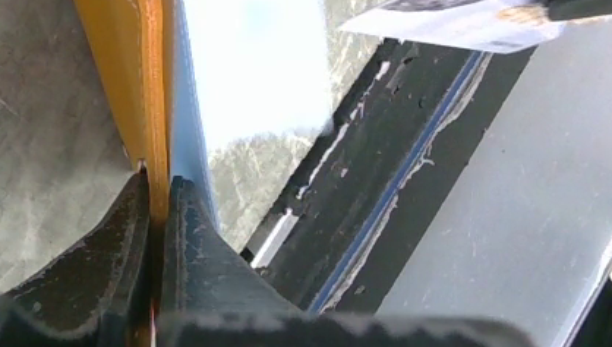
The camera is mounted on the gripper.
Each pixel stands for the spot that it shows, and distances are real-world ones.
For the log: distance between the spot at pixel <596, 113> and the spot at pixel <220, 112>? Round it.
41 cm or so.
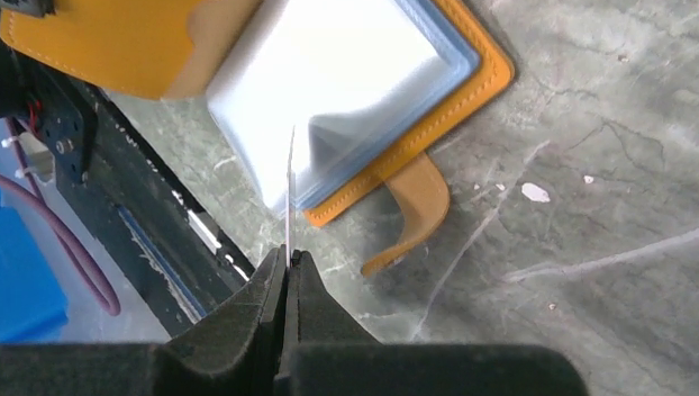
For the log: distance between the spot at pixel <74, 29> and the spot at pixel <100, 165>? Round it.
20 cm or so.
